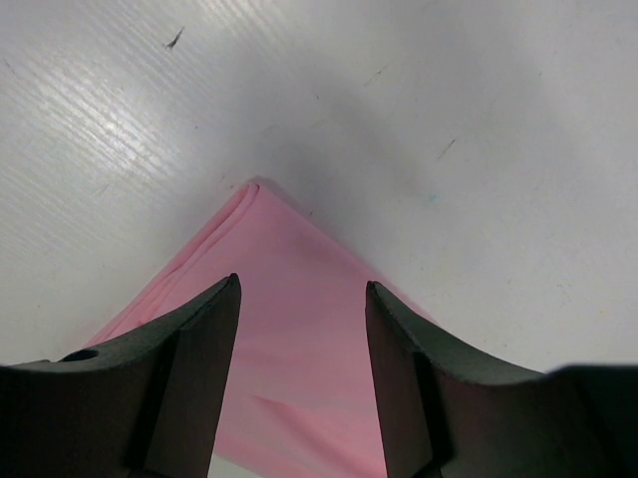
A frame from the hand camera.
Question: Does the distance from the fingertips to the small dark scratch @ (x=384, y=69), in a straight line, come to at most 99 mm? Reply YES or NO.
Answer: NO

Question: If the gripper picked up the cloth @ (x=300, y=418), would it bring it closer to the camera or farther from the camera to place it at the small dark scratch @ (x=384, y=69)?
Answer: Closer

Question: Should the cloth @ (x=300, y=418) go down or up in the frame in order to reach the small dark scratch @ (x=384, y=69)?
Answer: Up

